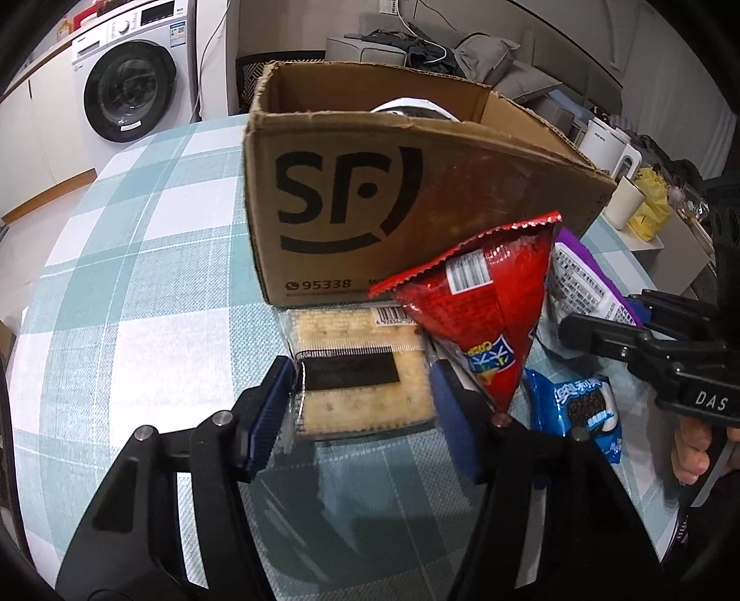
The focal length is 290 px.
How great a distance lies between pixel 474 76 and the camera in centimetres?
115.3

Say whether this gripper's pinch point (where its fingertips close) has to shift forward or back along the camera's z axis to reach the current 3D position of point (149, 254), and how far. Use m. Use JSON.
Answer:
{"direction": "forward", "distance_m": 0.043}

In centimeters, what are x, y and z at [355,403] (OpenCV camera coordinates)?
(-0.4, 4.8, 11.5)

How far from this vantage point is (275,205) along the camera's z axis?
4.15 inches

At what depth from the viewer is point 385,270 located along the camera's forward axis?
147mm

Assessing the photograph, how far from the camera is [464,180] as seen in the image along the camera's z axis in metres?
0.108

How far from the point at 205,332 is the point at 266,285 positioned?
0.048 metres

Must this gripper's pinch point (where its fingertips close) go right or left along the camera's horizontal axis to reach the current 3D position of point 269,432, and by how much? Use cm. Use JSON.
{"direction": "left", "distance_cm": 3.0}

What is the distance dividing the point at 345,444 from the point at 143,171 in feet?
1.196

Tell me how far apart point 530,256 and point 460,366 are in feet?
0.202

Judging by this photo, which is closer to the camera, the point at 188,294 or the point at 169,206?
the point at 188,294

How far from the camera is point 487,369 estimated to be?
122 mm

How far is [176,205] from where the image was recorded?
21.1 centimetres

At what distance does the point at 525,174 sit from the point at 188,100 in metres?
1.450

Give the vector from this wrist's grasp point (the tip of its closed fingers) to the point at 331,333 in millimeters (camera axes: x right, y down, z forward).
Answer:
(-15, -15, 1)

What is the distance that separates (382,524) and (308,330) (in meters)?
0.101

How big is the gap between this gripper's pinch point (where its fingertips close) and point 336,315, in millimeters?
27

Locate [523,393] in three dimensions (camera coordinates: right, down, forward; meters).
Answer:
(0.097, 0.062, 0.146)

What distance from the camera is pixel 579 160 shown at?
0.147m

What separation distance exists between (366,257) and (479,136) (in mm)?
76

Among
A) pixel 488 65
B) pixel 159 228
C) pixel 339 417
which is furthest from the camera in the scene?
pixel 488 65

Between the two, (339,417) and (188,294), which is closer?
(339,417)

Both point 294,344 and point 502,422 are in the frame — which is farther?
point 294,344

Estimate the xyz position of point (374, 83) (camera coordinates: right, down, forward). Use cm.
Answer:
(0.8, -17.3, 19.1)

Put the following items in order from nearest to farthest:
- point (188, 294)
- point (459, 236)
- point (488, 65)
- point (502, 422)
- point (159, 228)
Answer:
1. point (502, 422)
2. point (459, 236)
3. point (188, 294)
4. point (159, 228)
5. point (488, 65)

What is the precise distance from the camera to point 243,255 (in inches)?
7.25

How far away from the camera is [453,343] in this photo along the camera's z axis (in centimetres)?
12.5
